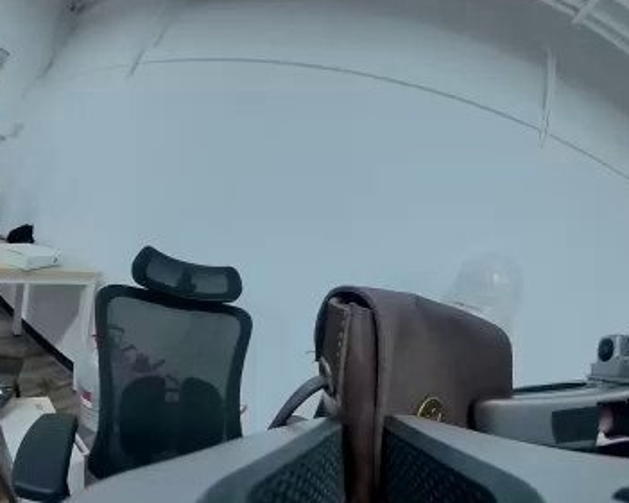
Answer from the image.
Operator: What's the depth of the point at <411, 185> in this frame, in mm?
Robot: approximately 1170 millimetres
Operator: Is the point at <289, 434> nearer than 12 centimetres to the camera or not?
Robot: yep
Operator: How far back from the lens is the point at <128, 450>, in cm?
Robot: approximately 56.3 centimetres
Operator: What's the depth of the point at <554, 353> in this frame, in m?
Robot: approximately 0.906 metres
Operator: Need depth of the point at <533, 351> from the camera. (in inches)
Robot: approximately 36.7 inches
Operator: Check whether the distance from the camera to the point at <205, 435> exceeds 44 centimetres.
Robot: yep
